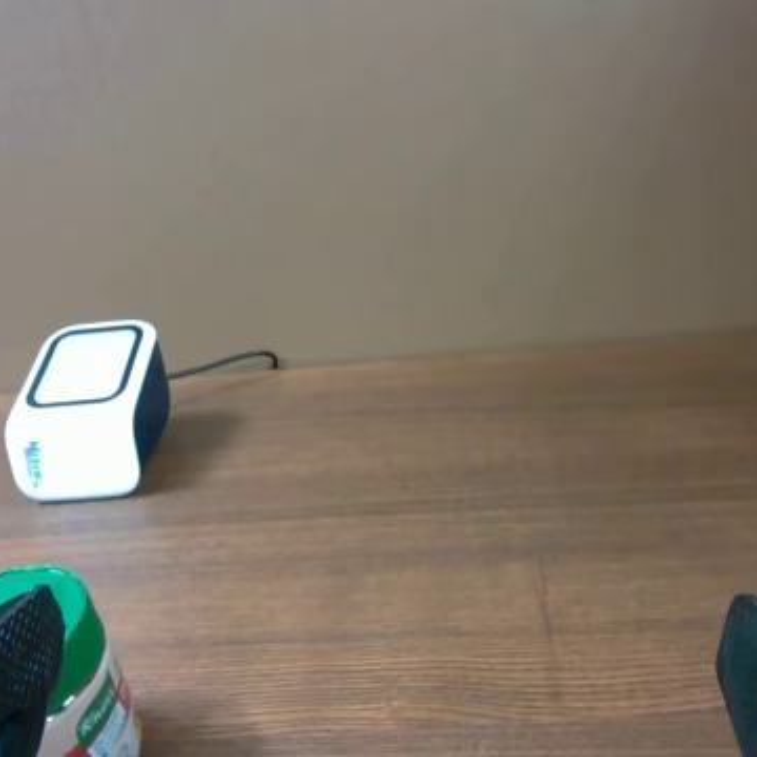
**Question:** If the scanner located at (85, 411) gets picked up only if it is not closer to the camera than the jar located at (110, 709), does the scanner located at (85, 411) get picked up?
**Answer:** yes

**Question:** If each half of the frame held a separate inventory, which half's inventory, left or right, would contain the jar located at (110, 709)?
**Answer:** left

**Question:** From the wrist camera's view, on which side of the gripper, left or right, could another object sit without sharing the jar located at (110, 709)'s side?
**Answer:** right

